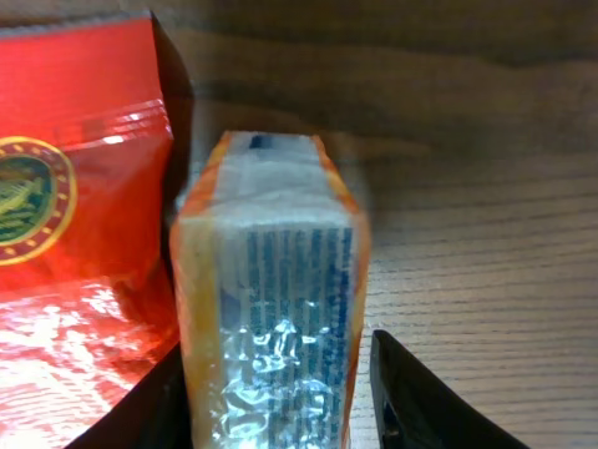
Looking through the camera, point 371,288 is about 12 centimeters away.
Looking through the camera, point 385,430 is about 9 centimeters away.
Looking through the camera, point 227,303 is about 6 centimeters away.
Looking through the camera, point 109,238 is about 8 centimeters away.
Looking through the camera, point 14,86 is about 8 centimeters away.
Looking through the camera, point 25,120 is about 8 centimeters away.
